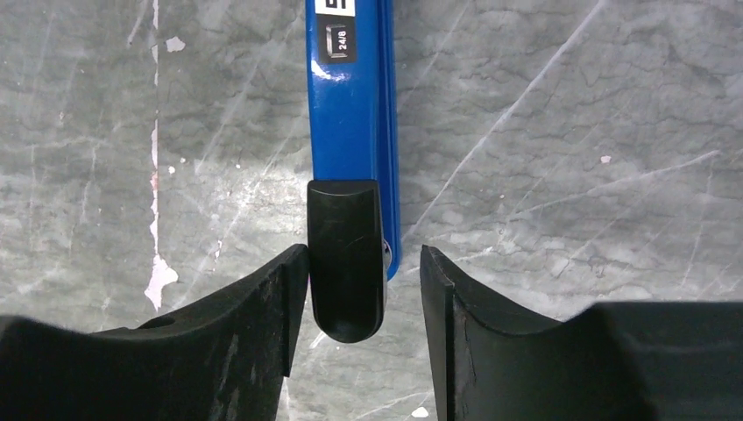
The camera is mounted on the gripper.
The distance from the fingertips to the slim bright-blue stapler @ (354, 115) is 2 in.
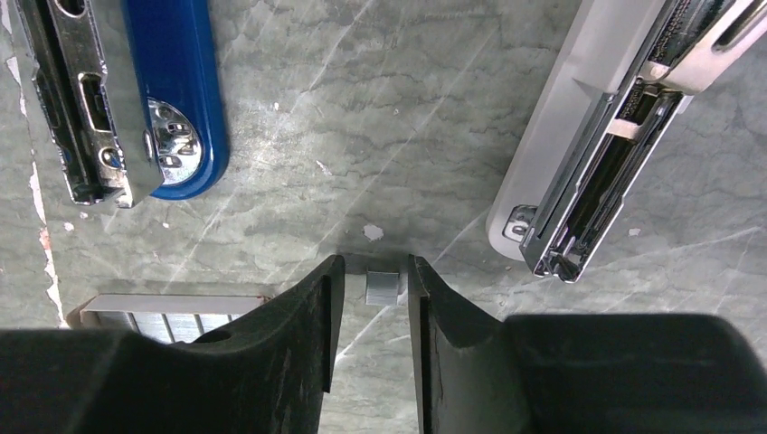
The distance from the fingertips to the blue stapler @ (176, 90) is 3 in.
